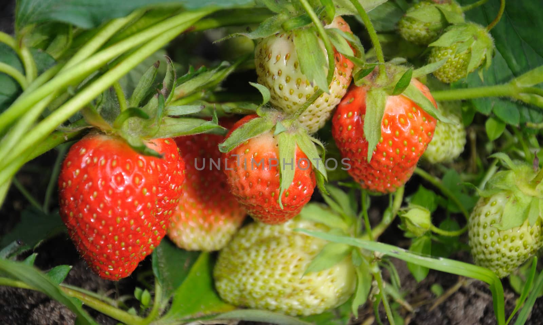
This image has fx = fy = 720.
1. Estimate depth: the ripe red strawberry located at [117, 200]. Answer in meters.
0.187 m.
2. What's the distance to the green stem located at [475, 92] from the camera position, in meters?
0.216 m.
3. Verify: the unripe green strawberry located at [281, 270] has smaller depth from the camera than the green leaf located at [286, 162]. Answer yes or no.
No.
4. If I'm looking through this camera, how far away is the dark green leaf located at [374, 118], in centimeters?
Maybe 19.9 cm.
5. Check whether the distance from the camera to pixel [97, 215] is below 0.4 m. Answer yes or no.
Yes.
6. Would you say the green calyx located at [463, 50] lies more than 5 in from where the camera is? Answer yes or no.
Yes.
